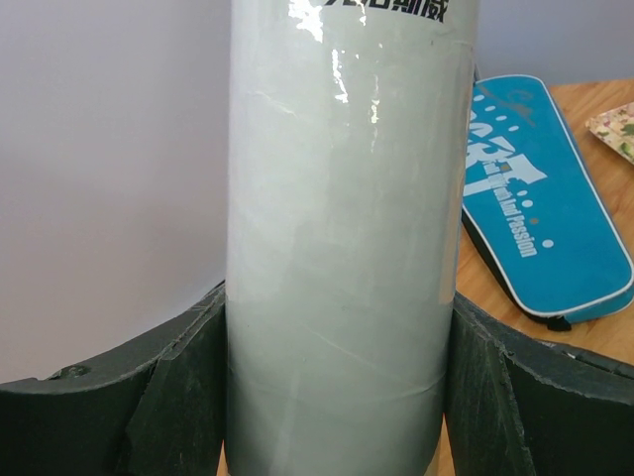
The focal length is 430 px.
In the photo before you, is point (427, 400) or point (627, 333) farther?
point (627, 333)

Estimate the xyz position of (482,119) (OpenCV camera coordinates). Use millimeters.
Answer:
(298, -213, 753)

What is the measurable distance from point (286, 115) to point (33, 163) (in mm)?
601

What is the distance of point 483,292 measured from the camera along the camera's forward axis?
429mm

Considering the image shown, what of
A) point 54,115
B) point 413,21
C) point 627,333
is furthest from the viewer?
point 54,115

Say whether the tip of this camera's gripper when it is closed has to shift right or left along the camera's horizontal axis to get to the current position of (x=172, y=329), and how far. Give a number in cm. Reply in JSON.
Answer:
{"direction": "left", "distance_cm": 4.2}

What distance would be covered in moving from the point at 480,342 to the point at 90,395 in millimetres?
78

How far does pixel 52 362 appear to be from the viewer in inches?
24.29

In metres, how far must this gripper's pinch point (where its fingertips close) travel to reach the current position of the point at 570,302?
0.298

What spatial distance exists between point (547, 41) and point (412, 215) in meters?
0.895

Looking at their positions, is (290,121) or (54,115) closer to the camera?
(290,121)

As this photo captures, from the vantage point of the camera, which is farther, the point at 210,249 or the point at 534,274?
the point at 210,249

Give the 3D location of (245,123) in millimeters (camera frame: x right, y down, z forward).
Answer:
(-16, -25, 94)

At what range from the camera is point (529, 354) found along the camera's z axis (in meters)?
0.086

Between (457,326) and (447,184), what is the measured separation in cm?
4.0

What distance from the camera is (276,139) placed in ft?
0.294

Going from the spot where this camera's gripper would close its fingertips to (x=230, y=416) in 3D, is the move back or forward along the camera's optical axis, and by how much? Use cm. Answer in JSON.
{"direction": "back", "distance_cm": 3.6}

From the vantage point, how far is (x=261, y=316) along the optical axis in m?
0.097

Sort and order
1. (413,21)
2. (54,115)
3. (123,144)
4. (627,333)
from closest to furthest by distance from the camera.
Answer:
1. (413,21)
2. (627,333)
3. (54,115)
4. (123,144)

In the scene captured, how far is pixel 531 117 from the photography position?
680 mm

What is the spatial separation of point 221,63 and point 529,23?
586 mm

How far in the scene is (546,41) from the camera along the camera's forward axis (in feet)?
2.595

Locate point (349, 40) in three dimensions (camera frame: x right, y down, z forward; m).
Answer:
(0.006, -0.038, 0.083)

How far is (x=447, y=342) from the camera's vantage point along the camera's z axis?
0.361 ft

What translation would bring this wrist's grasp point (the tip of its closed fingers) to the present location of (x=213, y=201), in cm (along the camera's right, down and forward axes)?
(-17.4, -7.7, 55.4)

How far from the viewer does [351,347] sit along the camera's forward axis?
9.2 cm
